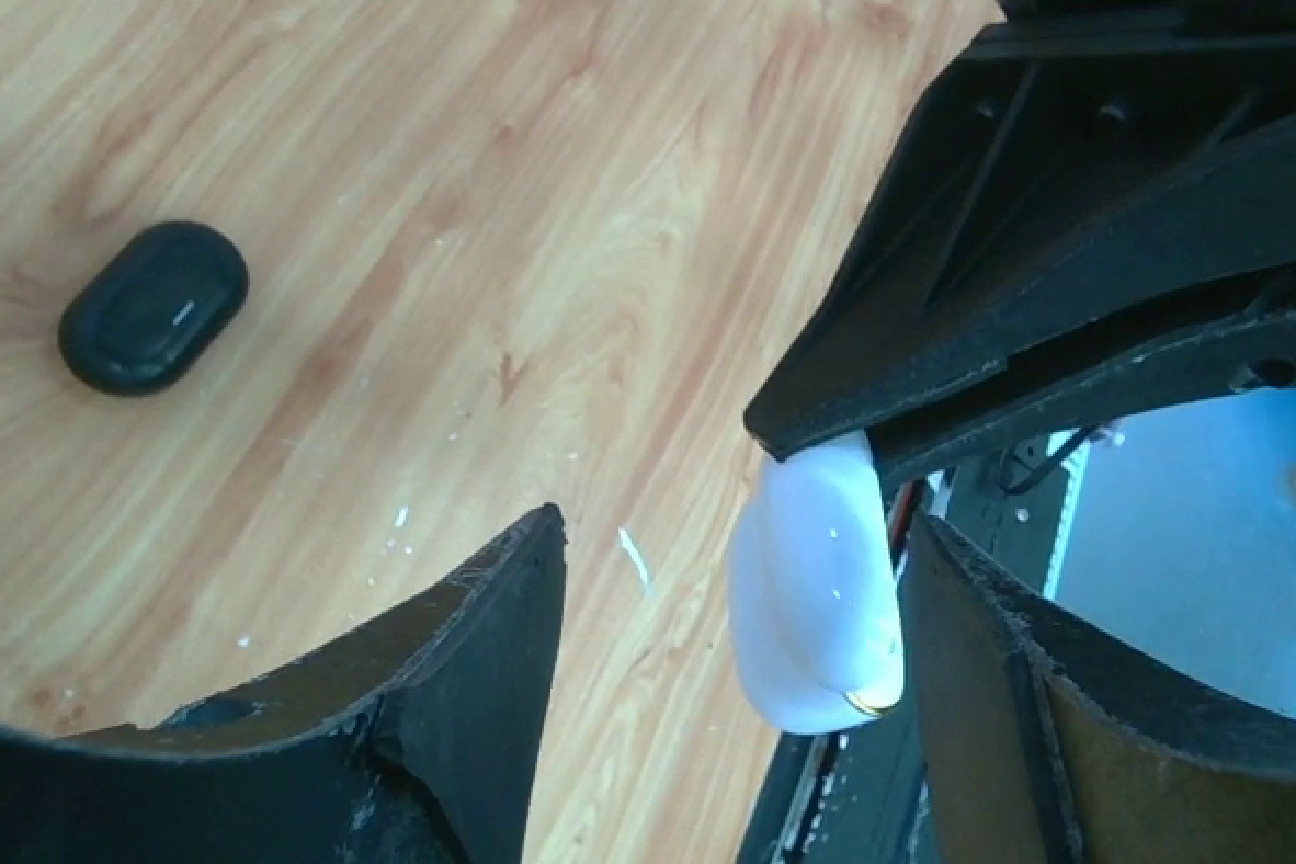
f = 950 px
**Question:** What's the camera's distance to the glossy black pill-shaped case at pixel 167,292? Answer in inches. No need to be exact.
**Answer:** 12 in or so.

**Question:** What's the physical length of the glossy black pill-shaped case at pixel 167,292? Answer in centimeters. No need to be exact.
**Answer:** Looks like 6 cm.

